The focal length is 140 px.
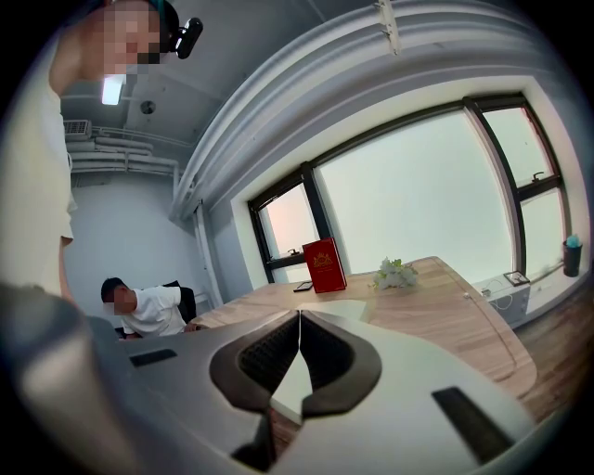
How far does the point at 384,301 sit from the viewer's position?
1.345 feet

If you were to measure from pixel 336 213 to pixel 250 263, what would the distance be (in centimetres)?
107.5

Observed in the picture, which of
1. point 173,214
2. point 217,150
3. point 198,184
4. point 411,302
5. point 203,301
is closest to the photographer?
point 411,302

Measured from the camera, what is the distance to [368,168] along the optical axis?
103.8cm

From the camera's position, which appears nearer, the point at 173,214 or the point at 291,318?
the point at 291,318

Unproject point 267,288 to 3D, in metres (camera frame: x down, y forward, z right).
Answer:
(0.438, 1.126, -0.258)

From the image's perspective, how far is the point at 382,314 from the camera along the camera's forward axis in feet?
1.141

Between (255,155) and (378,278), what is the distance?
4.767ft

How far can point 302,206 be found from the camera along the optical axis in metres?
1.418

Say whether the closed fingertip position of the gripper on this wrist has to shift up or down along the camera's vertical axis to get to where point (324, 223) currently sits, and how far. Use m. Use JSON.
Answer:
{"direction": "up", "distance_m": 0.176}

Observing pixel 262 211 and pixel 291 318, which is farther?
pixel 262 211

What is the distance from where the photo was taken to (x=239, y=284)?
1.617m

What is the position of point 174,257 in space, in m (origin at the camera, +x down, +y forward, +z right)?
(0.288, 1.595, -1.746)

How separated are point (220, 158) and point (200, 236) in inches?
45.68

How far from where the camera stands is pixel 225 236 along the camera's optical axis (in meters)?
1.679

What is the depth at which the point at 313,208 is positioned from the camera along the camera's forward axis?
1.260 m

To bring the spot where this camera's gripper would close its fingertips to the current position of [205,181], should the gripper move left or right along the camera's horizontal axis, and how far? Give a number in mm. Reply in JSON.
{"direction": "left", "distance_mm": 990}

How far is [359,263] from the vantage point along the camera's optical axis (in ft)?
3.868

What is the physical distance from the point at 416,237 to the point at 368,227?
0.397m

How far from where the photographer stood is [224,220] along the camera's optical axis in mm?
1663

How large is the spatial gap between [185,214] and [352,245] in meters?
2.267

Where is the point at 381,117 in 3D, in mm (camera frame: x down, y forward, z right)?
(-931, 791, 648)

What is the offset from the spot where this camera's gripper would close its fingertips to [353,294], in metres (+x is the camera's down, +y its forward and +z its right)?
(0.196, 0.454, 0.244)

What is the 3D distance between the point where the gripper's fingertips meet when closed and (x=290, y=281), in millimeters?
1548

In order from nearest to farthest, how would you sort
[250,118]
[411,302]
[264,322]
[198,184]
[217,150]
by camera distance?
[264,322], [411,302], [250,118], [217,150], [198,184]

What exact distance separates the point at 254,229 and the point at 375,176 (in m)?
1.427

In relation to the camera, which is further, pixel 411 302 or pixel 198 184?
pixel 198 184
